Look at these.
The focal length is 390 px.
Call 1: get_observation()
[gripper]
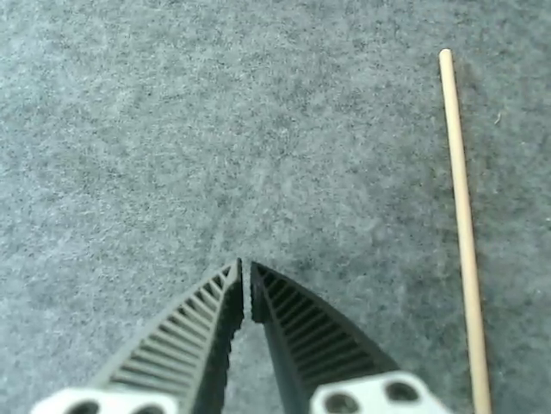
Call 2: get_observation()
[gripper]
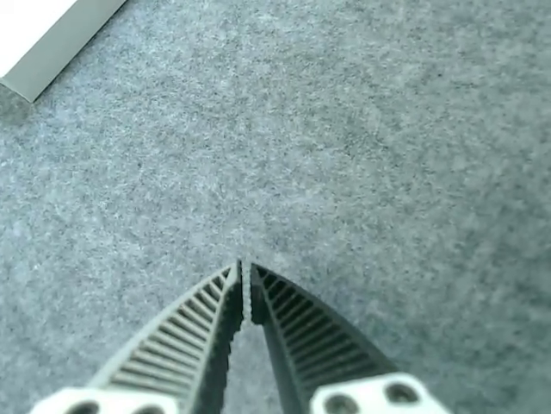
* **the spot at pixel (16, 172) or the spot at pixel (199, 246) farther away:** the spot at pixel (16, 172)
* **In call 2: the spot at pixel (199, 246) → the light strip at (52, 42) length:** 13.3 centimeters
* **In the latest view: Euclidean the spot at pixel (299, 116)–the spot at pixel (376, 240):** 6.7 centimeters
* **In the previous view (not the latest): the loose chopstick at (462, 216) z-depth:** 16.8 centimeters
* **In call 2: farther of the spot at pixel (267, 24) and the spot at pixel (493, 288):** the spot at pixel (267, 24)
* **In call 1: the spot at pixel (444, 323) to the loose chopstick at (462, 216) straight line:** 4.6 centimeters
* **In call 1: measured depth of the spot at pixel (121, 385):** 8.1 centimeters
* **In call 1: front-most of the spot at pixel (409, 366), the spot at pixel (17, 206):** the spot at pixel (409, 366)
